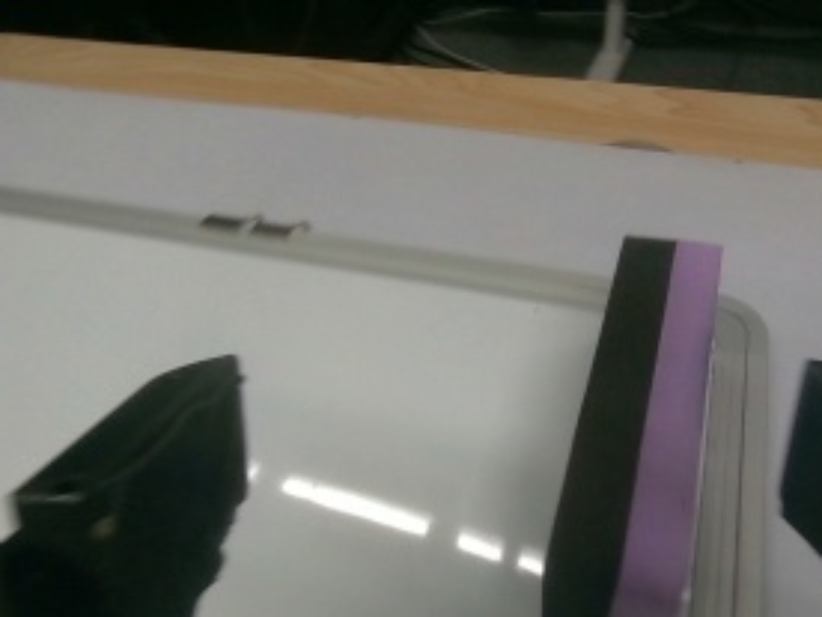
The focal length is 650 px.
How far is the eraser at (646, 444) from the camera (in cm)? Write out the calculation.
Real size ~ 2.7 cm
Endpoints: (576, 433), (699, 453)
Size in pixels = sqrt((699 - 576)**2 + (453 - 433)**2) = 125 px
Distance = focal length * real size / size in pixels = 650 * 2.7 / 125 = 14.0 cm
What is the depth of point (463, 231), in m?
0.290
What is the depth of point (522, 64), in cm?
167.5
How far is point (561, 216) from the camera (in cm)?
29.2
